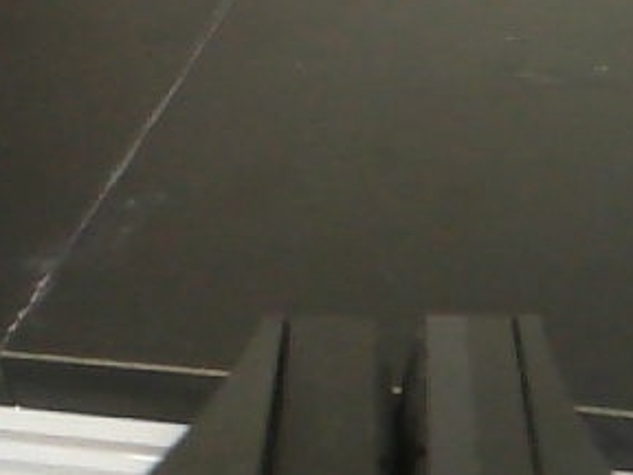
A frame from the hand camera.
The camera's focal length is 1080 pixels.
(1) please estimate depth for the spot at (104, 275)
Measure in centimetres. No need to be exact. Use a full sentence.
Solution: From where the picture was taken, the spot at (104, 275) is about 35 cm away.
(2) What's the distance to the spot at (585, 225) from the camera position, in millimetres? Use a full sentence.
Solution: The distance from the camera to the spot at (585, 225) is 343 mm.
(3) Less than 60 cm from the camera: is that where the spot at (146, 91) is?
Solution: Yes
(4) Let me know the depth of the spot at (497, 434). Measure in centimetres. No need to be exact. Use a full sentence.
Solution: From the viewpoint of this photo, the spot at (497, 434) is 9 cm away.
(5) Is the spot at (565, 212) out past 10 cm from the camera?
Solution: Yes
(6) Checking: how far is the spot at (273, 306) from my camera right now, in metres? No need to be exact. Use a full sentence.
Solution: The camera is separated from the spot at (273, 306) by 0.33 m.
